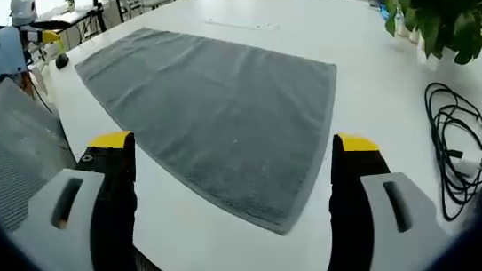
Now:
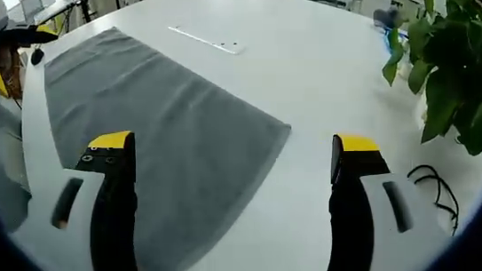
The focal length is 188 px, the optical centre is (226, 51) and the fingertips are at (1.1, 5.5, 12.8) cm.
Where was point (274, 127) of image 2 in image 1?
[324, 67]
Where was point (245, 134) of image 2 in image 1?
[307, 74]
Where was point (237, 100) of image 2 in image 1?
[291, 56]
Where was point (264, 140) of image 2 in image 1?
[322, 75]
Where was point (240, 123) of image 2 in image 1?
[300, 68]
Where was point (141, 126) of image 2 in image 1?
[218, 86]
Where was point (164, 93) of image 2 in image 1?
[229, 60]
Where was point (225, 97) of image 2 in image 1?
[281, 55]
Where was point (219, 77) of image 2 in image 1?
[269, 46]
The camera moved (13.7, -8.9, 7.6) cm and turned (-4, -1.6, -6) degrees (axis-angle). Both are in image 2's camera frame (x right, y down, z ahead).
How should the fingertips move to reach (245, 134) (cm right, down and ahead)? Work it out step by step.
In image 1: (307, 74)
Lens distortion: too large to triangulate
Depth ≈ 26.5 cm
Right of the camera ≈ 2.9 cm
Down from the camera ≈ 12.6 cm
From the fingertips = (right, down, depth) - fingertips = (2.9, 12.6, 26.5) - (1.1, 5.5, 12.8) = (1.8, 7.1, 13.7) cm
Between the fingers? no
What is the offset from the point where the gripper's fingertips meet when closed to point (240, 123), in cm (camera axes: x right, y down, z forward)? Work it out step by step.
In image 1: (300, 68)
Lens distortion: too large to triangulate
Depth ≈ 28.3 cm
Right of the camera ≈ 2.2 cm
Down from the camera ≈ 11.5 cm
From the fingertips = (right, down, depth) - fingertips = (2.2, 11.5, 28.3) - (1.1, 5.5, 12.8) = (1.1, 6.0, 15.5) cm
Between the fingers? no
